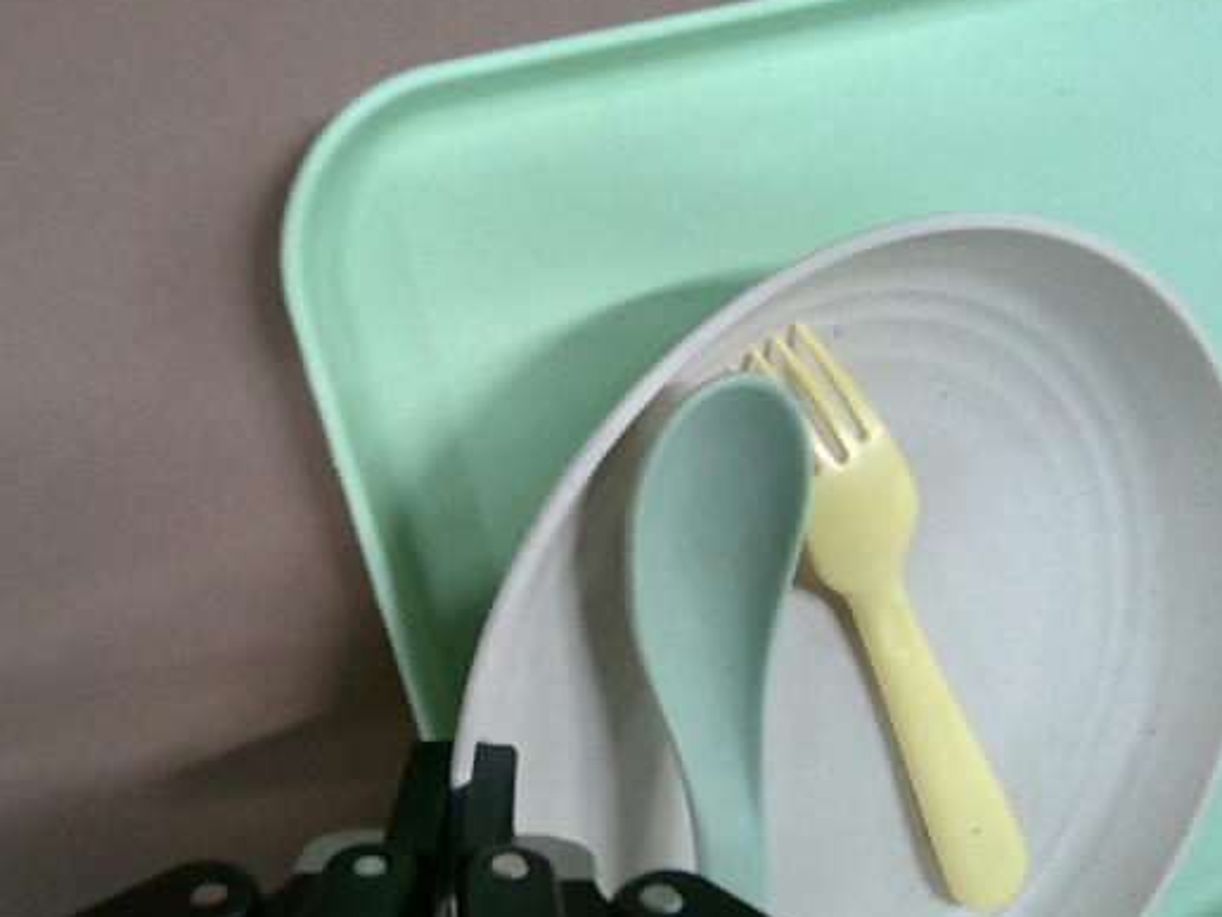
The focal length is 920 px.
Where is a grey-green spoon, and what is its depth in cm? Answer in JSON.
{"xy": [725, 477], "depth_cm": 16.1}
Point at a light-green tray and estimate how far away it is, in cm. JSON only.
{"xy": [515, 221], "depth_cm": 17.1}
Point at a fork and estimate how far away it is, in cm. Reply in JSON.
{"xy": [860, 517], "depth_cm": 17.9}
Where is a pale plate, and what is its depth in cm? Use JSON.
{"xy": [1057, 404], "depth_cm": 18.8}
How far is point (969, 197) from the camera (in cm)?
20.0
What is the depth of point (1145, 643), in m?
0.20
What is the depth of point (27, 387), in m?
0.15
